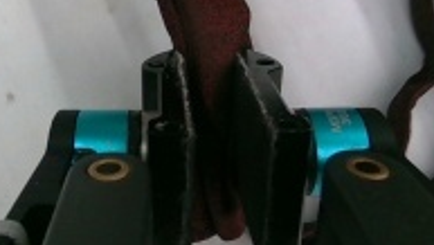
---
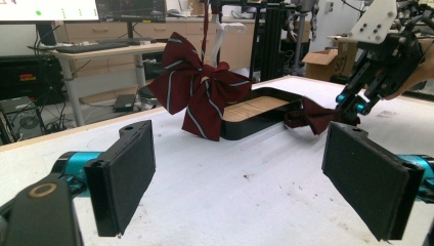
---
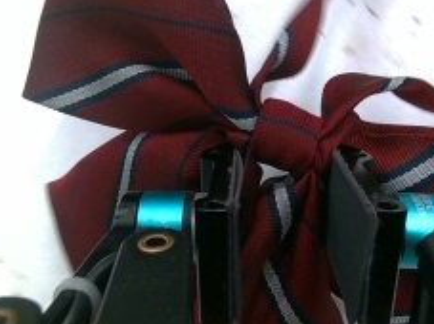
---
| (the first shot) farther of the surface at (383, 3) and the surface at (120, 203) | surface at (383, 3) |
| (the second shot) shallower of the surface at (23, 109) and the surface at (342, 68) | surface at (23, 109) |
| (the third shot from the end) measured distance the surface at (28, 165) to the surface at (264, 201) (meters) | 0.07 |
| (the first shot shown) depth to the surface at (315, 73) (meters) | 0.14 |
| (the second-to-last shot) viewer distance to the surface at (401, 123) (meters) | 0.39 |
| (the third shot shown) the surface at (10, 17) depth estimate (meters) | 0.17 |
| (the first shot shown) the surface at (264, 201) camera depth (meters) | 0.08 |
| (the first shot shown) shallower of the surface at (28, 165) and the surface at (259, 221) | surface at (259, 221) |
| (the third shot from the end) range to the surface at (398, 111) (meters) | 0.13 |
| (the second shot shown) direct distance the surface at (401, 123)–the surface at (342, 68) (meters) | 2.15 |
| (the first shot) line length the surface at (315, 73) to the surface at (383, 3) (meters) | 0.03 |
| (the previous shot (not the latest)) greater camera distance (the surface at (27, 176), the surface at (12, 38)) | surface at (12, 38) |
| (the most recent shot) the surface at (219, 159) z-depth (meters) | 0.09 |
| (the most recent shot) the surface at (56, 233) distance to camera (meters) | 0.15 |
